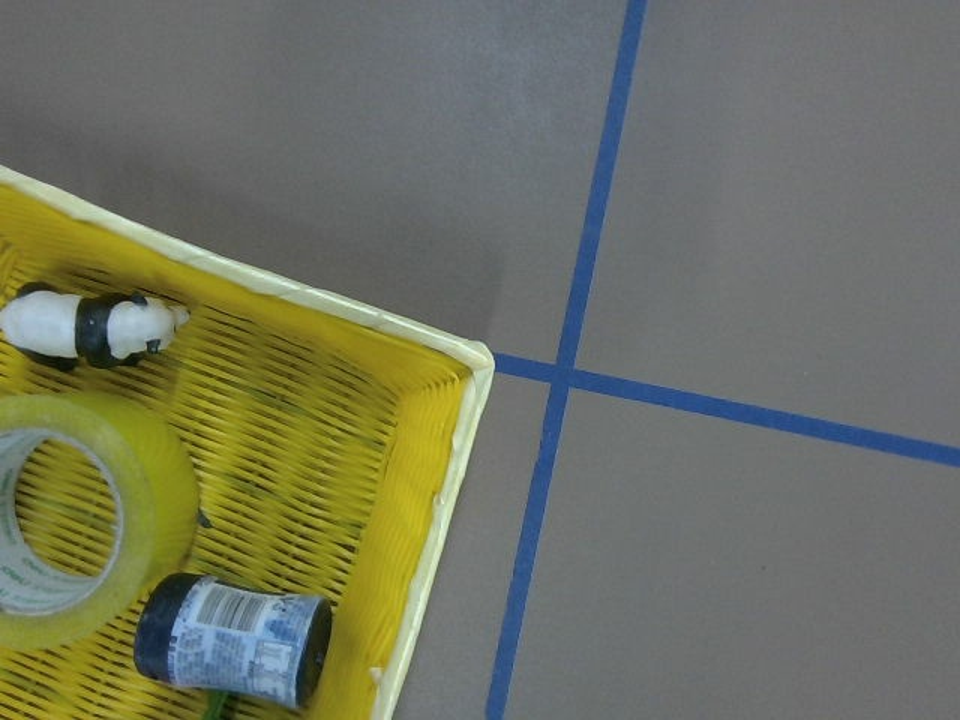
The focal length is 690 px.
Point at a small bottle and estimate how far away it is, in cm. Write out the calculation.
Pixel: (207, 633)
Edge pixels: (140, 619), (324, 655)
Apparent size = sqrt((324 - 140)**2 + (655 - 619)**2) = 187 px
Actual size ~ 8.5 cm
Distance from the camera = focal length * actual size / apparent size = 690 * 8.5 / 187 = 31.4 cm
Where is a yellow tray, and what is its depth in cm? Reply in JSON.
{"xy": [324, 411], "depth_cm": 35.8}
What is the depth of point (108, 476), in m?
0.31
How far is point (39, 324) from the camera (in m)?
0.32
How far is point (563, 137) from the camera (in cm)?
37.6
